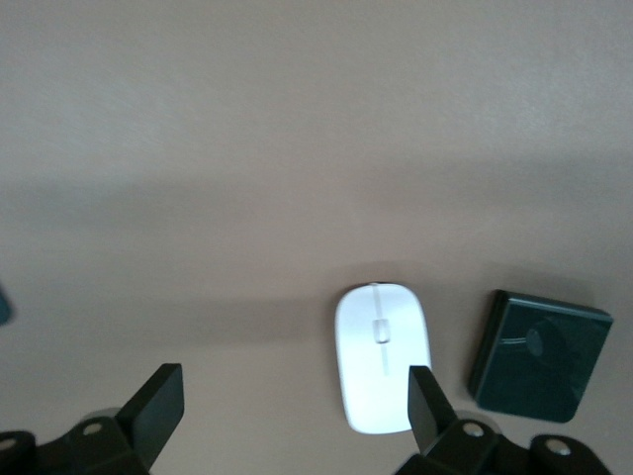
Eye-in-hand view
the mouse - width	58 mm.
